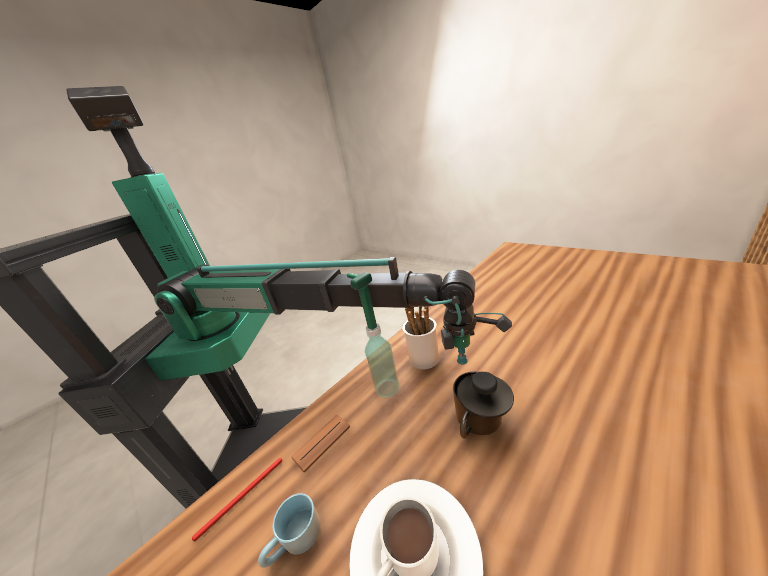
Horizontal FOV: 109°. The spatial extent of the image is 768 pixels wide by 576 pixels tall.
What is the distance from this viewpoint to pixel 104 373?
0.723 m

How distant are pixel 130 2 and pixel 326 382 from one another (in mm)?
3108

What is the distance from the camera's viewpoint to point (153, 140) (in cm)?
226.4

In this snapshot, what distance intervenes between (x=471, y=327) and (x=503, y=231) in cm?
230.4

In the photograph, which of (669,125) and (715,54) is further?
(669,125)

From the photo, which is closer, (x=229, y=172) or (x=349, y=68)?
(x=229, y=172)

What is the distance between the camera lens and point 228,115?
260.1 centimetres

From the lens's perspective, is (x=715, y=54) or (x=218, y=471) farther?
(x=715, y=54)

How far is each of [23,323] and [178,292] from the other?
30.3cm

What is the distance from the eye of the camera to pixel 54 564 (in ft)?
3.856

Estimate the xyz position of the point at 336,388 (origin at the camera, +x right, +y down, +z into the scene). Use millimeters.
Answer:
(-131, 278, 763)

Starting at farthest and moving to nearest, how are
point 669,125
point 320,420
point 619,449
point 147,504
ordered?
point 669,125 → point 147,504 → point 320,420 → point 619,449

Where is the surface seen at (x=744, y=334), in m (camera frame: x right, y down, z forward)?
(0.890, 0.115, 0.681)

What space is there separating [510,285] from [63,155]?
3.031m

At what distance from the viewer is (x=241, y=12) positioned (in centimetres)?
251.6

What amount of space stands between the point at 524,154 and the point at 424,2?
1444 mm

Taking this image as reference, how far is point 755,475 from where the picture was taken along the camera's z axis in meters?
0.440

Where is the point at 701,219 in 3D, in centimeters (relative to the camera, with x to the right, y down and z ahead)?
(196.6, -42.4, 170.9)

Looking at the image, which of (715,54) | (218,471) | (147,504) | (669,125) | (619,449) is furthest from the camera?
(669,125)

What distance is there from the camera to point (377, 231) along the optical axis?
12.361ft

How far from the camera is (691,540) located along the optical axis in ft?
1.280

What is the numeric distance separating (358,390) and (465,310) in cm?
37.8

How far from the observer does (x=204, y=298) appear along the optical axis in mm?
765
